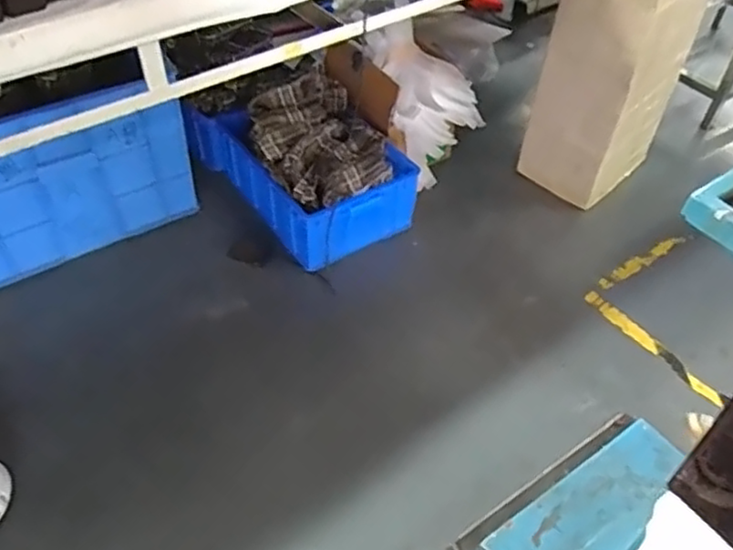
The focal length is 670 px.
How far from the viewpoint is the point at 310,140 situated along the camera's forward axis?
160.6cm

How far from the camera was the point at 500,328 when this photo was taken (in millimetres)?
1696

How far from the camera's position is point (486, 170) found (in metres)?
1.93

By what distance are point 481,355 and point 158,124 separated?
984 millimetres

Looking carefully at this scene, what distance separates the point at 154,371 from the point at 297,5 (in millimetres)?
878

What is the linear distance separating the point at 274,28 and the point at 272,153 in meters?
0.71

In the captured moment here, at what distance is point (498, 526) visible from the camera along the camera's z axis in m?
1.21

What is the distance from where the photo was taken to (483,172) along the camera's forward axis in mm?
1925

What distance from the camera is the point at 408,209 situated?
1741 mm

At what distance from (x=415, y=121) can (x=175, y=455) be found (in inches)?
40.00

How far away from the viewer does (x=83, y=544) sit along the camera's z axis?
120.9 cm

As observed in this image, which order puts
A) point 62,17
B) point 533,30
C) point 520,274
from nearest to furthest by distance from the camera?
point 62,17, point 520,274, point 533,30

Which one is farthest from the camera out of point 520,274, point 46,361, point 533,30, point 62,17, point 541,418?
point 533,30

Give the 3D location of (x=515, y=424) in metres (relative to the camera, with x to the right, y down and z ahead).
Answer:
(0.284, 0.286, 1.273)

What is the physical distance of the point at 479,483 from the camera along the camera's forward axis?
4.127 feet

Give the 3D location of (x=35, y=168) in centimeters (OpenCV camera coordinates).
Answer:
(-77.6, -24.9, 156.2)

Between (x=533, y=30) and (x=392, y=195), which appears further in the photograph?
(x=533, y=30)

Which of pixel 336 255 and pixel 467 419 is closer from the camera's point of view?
pixel 467 419

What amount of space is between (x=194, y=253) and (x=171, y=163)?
9.56 inches

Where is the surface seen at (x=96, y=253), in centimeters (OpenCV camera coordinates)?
(-71.6, -5.7, 176.6)

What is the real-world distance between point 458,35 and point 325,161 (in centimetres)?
85.0

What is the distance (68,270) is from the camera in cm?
172.9

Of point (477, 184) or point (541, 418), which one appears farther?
point (477, 184)
